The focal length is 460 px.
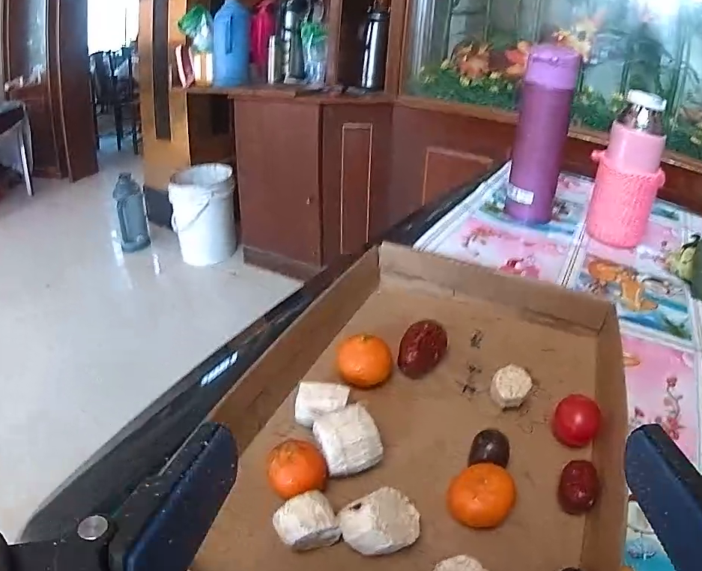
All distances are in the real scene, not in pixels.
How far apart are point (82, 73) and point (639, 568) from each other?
3.931 m

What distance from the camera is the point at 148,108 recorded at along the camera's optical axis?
203.0 centimetres

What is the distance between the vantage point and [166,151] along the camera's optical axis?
207.8 cm

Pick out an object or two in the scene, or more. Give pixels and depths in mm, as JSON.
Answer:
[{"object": "red tomato", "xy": [577, 420], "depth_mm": 237}, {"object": "shallow cardboard tray", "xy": [607, 379], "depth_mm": 271}]

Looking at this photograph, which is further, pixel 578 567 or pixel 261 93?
pixel 261 93

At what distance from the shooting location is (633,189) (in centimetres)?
44.2

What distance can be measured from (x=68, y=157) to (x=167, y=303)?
7.276ft

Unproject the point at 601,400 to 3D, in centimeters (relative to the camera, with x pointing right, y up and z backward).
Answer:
(16.3, -7.7, -26.6)

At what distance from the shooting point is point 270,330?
0.355 m

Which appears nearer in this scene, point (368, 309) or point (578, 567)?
point (578, 567)

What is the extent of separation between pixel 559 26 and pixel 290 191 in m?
1.086

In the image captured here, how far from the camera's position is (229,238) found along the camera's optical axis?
1.976 metres

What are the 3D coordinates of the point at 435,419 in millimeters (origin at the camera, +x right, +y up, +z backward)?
(50, -82, -270)

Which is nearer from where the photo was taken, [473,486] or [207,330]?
[473,486]

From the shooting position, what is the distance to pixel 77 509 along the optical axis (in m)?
0.200

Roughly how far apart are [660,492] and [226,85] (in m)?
1.864

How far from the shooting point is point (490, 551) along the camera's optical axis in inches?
7.51

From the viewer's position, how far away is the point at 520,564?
0.599 ft
